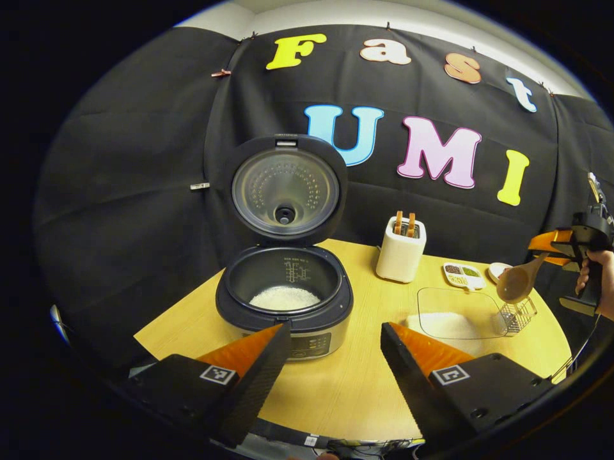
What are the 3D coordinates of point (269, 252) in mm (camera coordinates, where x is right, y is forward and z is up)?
(-80, 426, -52)

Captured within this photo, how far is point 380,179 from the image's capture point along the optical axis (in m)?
0.747

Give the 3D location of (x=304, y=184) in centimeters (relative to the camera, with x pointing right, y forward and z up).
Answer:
(-0.6, 37.3, 9.5)

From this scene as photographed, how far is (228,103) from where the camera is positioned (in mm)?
807

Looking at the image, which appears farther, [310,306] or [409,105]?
[409,105]

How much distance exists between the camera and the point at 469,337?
294mm

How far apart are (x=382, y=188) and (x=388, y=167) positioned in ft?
0.323

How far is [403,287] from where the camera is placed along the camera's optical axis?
20.85 inches

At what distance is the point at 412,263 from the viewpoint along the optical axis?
515mm

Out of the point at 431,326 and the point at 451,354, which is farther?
the point at 431,326

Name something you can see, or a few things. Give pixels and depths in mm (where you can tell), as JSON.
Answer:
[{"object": "mesh chopstick holder", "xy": [519, 315]}, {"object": "rice cooker", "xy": [310, 320], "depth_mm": 255}, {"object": "white toaster", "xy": [401, 252], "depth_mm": 515}, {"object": "wooden spoon", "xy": [517, 283]}]

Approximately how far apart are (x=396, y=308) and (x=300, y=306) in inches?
9.77

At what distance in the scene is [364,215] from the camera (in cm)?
81.3

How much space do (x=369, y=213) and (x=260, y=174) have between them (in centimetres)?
56.7

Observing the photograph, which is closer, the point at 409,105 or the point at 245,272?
the point at 245,272

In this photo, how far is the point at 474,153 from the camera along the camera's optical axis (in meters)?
0.569

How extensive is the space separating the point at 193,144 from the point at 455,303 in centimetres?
124.4

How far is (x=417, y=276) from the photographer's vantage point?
0.575 meters
